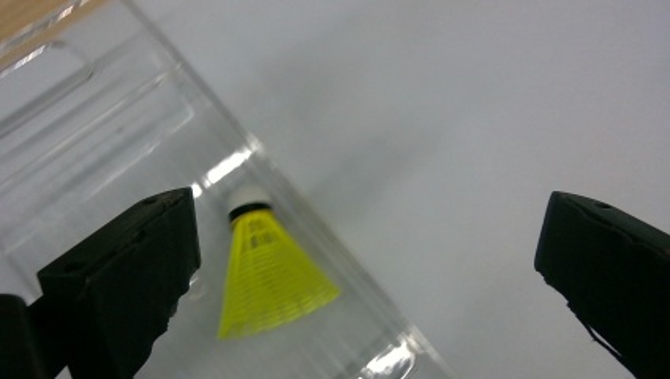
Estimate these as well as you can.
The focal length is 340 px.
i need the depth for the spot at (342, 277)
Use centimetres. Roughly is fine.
approximately 22 centimetres
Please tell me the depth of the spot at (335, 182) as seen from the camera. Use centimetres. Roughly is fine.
approximately 23 centimetres
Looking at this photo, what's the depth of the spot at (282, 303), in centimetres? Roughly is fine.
approximately 19 centimetres
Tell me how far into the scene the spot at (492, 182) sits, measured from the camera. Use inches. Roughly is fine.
approximately 9 inches
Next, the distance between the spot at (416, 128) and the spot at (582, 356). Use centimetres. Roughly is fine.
approximately 18 centimetres
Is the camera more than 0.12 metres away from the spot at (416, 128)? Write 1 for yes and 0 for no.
1
